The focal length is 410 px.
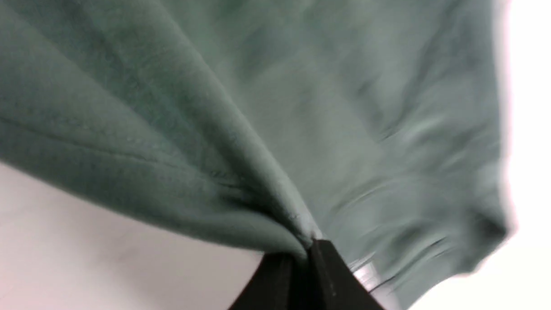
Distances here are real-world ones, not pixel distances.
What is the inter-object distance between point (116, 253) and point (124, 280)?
14 mm

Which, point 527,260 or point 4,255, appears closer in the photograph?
point 4,255

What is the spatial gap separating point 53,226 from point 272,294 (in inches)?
4.75

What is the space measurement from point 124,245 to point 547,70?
12.84 inches

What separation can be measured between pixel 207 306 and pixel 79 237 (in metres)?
0.072

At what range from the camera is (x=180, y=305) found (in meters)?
0.200

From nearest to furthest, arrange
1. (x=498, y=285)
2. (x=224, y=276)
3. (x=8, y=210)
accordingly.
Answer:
(x=8, y=210) → (x=224, y=276) → (x=498, y=285)

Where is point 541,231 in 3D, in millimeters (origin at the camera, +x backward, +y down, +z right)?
(-335, 64, 221)

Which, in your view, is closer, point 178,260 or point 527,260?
point 178,260

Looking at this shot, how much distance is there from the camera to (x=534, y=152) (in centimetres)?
31.8

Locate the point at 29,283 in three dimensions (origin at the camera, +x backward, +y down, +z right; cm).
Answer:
(-17.1, 5.3, -10.1)

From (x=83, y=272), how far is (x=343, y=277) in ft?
0.444

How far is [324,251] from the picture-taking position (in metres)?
0.104

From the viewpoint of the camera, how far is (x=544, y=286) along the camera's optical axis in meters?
0.345

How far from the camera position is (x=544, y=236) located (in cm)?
33.7

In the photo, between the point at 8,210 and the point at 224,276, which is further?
the point at 224,276

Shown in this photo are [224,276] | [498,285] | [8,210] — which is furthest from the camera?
[498,285]

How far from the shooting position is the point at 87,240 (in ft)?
0.570

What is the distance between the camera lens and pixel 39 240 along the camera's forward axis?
0.169 meters

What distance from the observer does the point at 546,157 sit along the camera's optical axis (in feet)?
1.071

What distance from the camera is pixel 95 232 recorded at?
17.1 cm

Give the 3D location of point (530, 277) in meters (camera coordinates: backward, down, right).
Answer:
(-0.334, 0.102, 0.212)

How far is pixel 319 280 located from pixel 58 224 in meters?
0.123
